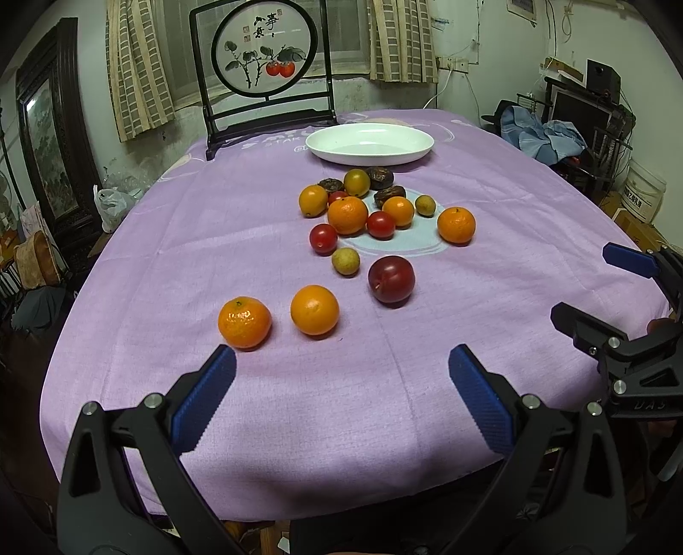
Prompt: Which is at less depth: the dark plum located at column 392, row 280 or the counter located at column 265, row 406?
Response: Pretty sure it's the counter.

Prompt: Width of the dark plum located at column 392, row 280 please.
Response: Close to 0.037 m.

Prompt: Distance of the dark plum located at column 392, row 280 relative to the counter located at column 265, row 406?
Response: Somewhere around 0.130 m.

